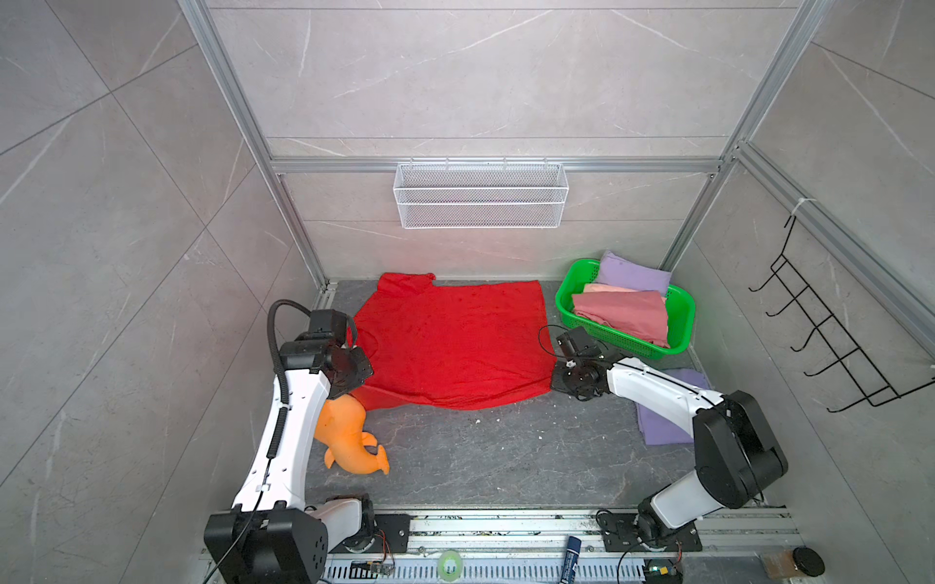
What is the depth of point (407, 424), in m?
0.91
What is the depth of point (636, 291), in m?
1.07
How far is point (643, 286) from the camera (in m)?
1.08
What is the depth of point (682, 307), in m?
1.05
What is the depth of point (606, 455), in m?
0.86
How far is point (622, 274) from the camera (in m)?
1.08
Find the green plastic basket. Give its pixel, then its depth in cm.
(680, 307), 105.0 cm
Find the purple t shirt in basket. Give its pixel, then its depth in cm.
(615, 271), 108.6 cm
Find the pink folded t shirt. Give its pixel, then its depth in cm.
(642, 316), 101.4 cm
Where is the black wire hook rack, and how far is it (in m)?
(801, 288), 0.728 m
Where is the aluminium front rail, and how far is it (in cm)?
(464, 534), 76.4 cm
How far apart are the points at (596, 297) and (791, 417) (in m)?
0.52
